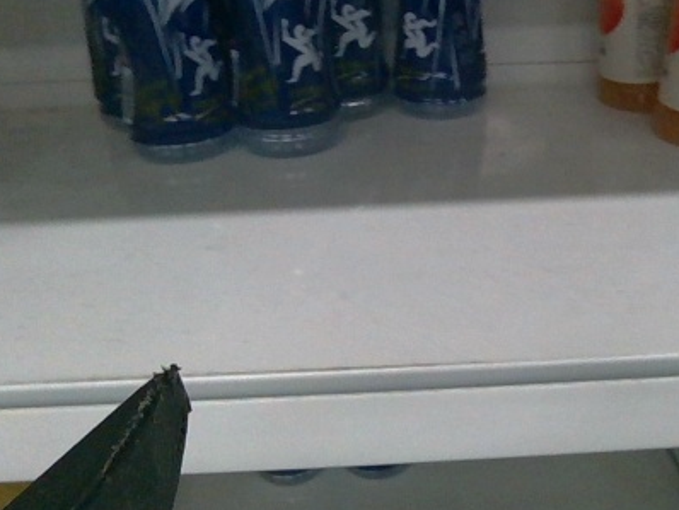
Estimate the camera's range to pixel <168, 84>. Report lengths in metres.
That's 0.421 metres.

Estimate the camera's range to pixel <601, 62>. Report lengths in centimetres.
Depth: 48.1 centimetres.

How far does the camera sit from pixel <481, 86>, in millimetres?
About 484 millimetres from the camera.

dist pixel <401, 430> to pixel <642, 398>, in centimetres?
I'd say 9.3 centimetres.

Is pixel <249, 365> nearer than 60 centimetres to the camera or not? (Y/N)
Y

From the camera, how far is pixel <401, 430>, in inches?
10.4 inches or so.

